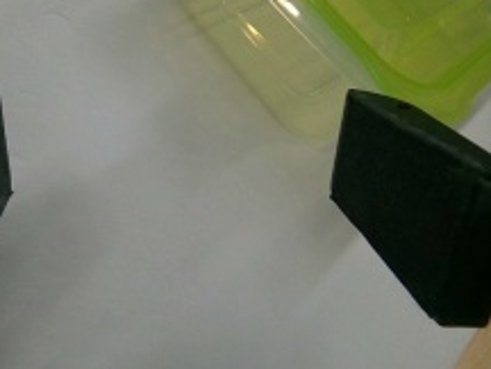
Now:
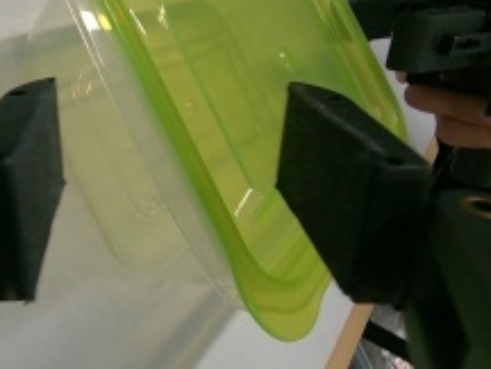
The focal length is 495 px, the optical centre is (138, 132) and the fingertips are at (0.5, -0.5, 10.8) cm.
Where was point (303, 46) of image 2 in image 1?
out of view
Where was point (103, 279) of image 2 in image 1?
[273, 143]
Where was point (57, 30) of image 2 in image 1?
out of view
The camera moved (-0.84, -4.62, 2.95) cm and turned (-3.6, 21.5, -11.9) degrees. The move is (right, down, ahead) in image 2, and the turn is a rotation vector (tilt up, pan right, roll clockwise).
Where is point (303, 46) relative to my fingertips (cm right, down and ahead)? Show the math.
Same point in image 1: out of view, so can't triangulate
Depth ≈ 18.5 cm
Right of the camera = (x - centre x) · depth / focal length = (303 - 138) · 18.5 / 495 = 6.2 cm
Down from the camera = (y - centre y) · depth / focal length = (46 - 132) · 18.5 / 495 = -3.2 cm
Offset = (right, down, depth) - fingertips = (6.2, -3.2, 18.5) - (0.5, -0.5, 10.8) = (5.7, -2.7, 7.7) cm
Between the fingers? no
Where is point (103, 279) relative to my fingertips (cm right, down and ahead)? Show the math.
Same point in image 1: (273, 143)
Lens distortion: small
Corrected for the turn = (273, 143) rotated by (3.6, -21.5, 11.9) degrees = (83, 120)
Shift in y = 120 - 279 = -159 px
Pixels from centre = 120 - 132 = -12 px
Depth = (focal length · move down - pixels from centre · move ahead) / shift = (495 · (-4.62) - (-12) · 2.95) / (-159) = (-2286.9 - (-35.4)) / (-159) = -2251.5 / (-159) = 14.2 cm
Right of the camera = (x - centre x) · depth / focal length = (103 - 138) · 14.2 / 495 = -1.0 cm
Down from the camera = (y - centre y) · depth / focal length = (279 - 132) · 14.2 / 495 = 4.2 cm
Offset = (right, down, depth) - fingertips = (-1.0, 4.2, 14.2) - (0.5, -0.5, 10.8) = (-1.5, 4.7, 3.4) cm
Between the fingers? no
